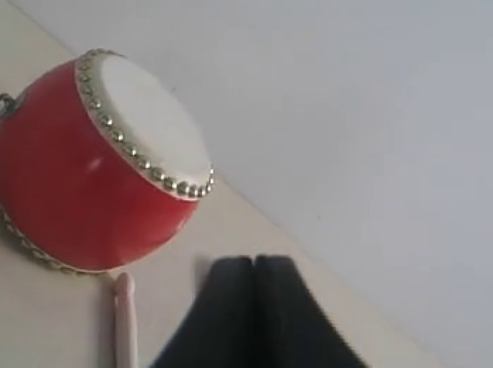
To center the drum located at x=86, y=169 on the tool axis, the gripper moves 4 inches left and 4 inches down.
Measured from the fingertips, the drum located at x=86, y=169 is 12 inches away.
